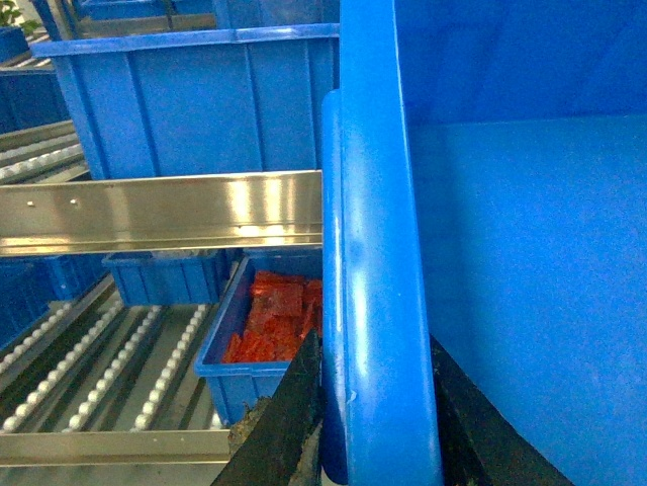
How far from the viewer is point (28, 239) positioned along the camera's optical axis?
53.2cm

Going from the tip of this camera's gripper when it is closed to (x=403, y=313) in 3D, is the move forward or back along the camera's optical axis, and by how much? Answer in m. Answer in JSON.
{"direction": "back", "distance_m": 0.024}

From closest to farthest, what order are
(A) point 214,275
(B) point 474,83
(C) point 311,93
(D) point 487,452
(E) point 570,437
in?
(D) point 487,452
(E) point 570,437
(B) point 474,83
(C) point 311,93
(A) point 214,275

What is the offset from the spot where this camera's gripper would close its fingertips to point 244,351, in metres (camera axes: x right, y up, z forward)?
(-0.209, -0.199, 0.818)

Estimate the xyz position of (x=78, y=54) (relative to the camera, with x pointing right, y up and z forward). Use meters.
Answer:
(-0.279, 0.217, 0.446)

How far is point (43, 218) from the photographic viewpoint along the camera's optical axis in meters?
0.514

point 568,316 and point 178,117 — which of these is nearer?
point 568,316

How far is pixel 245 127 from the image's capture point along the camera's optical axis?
0.475 meters

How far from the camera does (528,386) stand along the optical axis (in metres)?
0.214

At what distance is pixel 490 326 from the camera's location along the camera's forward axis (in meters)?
0.230

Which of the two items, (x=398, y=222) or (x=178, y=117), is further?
(x=178, y=117)

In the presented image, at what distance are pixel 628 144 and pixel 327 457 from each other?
30.4 cm

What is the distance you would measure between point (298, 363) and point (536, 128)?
274mm

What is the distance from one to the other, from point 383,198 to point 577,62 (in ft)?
0.778

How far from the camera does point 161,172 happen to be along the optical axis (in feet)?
1.757

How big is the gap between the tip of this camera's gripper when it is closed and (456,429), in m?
0.030

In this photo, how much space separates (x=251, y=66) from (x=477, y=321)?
1.226 feet

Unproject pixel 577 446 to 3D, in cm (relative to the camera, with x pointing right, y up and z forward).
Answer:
(11.7, -9.3, 19.7)

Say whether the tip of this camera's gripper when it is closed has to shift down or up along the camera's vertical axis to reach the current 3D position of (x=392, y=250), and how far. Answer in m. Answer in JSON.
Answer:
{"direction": "up", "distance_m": 0.023}

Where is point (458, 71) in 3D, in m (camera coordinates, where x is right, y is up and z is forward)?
(0.075, 0.109, 0.246)

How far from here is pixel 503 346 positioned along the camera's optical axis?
225mm

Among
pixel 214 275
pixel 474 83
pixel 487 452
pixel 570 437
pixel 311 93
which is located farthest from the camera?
pixel 214 275

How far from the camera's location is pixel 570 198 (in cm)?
27.2

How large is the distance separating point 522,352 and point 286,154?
34.7cm

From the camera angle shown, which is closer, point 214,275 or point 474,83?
point 474,83

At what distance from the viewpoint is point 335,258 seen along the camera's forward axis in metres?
0.083

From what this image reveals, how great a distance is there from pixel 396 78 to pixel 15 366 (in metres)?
1.199
